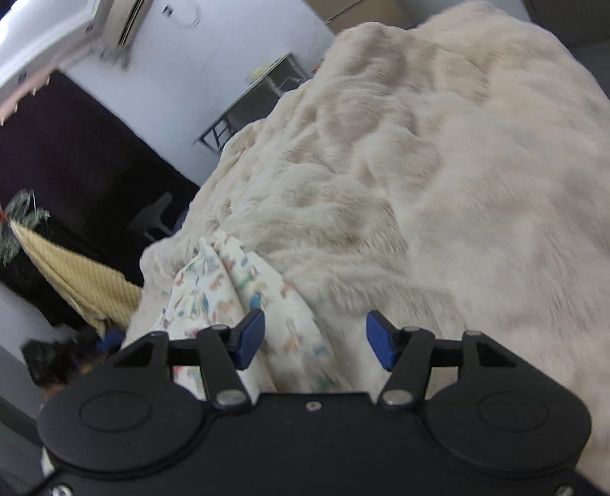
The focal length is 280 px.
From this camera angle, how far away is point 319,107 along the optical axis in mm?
402

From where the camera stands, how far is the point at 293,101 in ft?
3.19

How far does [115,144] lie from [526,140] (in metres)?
2.59

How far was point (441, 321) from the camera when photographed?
18.6 cm

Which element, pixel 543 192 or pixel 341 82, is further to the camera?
pixel 341 82

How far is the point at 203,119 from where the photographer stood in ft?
8.07

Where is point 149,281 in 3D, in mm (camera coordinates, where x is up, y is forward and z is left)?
(-119, 943, 625)

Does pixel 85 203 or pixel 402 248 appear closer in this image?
pixel 402 248

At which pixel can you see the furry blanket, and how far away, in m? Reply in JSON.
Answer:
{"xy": [419, 191], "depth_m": 0.246}

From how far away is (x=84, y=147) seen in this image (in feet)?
5.25

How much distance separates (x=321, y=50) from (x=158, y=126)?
163.6cm

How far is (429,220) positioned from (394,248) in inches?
1.72

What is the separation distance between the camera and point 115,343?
130.3cm

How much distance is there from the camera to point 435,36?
397mm

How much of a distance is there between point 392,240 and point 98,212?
209.0 centimetres

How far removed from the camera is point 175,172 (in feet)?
7.27

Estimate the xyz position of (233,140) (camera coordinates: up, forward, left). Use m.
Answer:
(0.526, 1.260, 0.393)

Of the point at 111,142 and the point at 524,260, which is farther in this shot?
the point at 111,142
